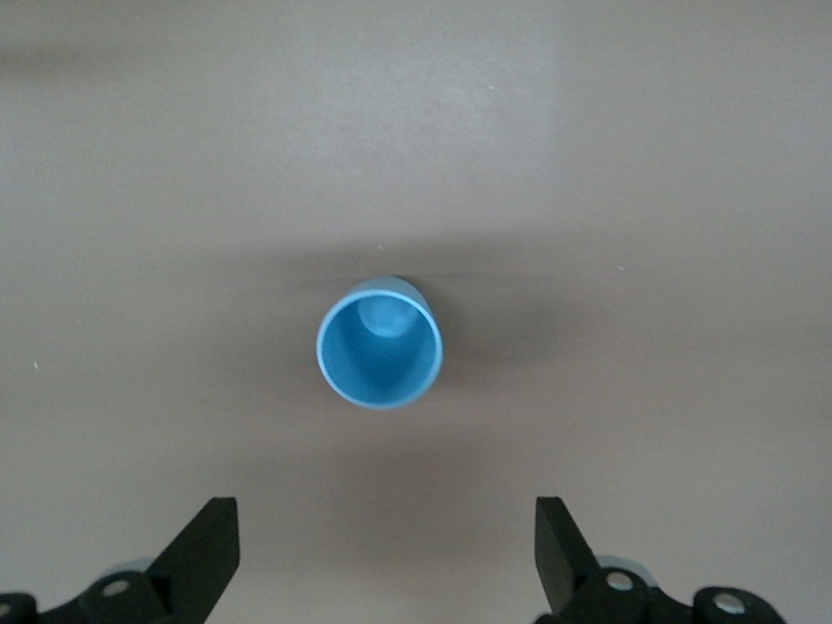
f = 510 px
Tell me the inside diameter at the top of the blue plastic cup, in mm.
74
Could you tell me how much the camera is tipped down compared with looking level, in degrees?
74
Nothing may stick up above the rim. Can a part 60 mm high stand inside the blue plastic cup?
Yep.
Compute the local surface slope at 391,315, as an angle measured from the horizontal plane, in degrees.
1
